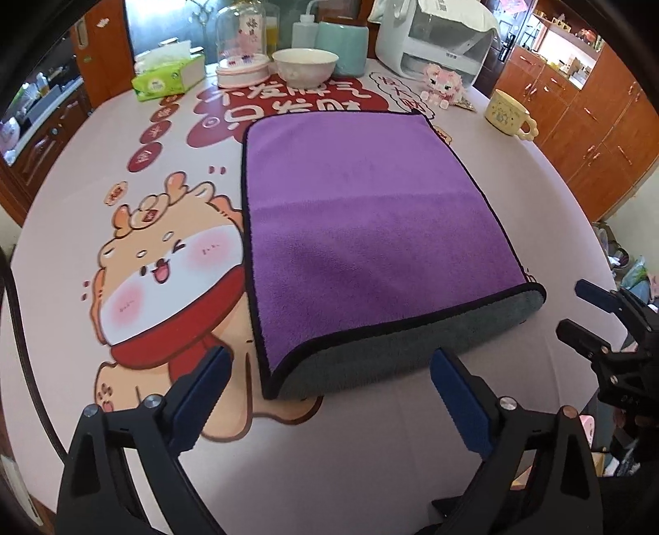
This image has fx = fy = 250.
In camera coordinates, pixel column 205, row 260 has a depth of 19.9 cm.
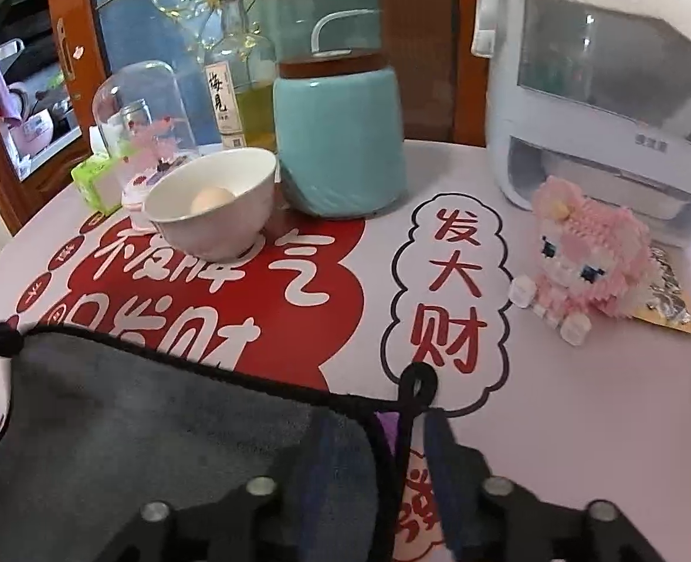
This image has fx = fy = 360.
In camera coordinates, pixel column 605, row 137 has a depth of 20.6 cm.
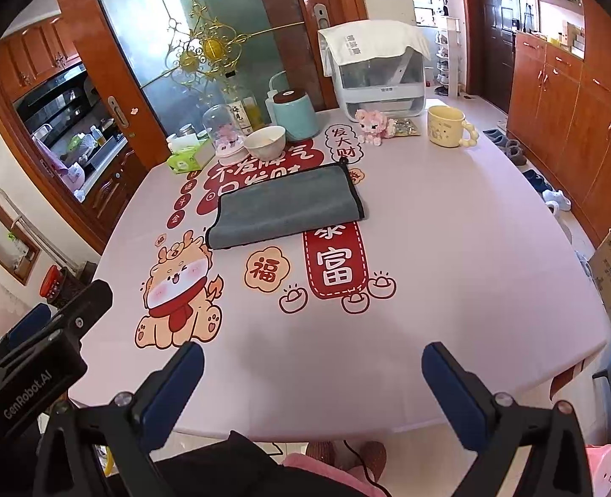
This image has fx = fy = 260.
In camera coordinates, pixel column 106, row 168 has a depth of 134.6 cm.
